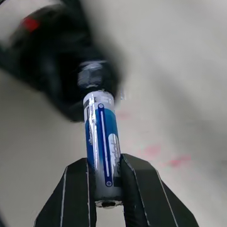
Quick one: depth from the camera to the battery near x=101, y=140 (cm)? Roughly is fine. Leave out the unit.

10

